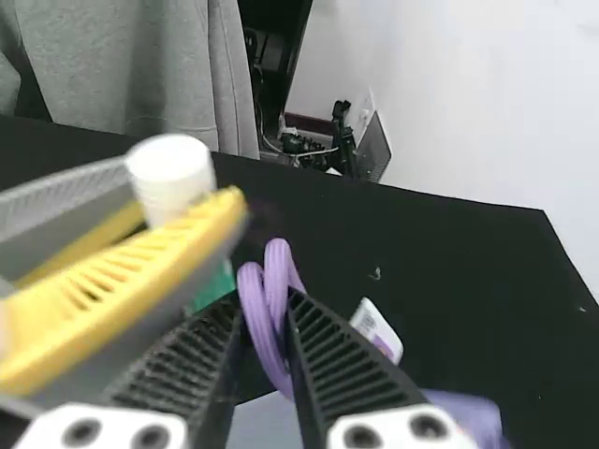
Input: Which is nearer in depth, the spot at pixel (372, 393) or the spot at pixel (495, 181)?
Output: the spot at pixel (372, 393)
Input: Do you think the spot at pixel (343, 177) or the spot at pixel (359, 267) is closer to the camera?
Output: the spot at pixel (359, 267)
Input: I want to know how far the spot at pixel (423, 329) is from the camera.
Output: 447 mm
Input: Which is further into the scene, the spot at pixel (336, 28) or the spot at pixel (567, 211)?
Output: the spot at pixel (336, 28)
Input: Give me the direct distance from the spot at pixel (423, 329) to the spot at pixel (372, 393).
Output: 388 mm
